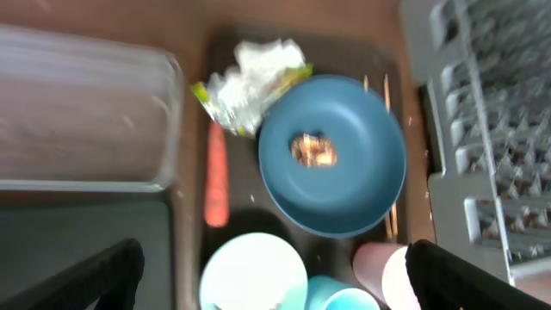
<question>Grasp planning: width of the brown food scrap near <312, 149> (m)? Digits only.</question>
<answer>0.039</answer>
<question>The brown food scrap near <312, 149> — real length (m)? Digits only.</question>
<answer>0.057</answer>
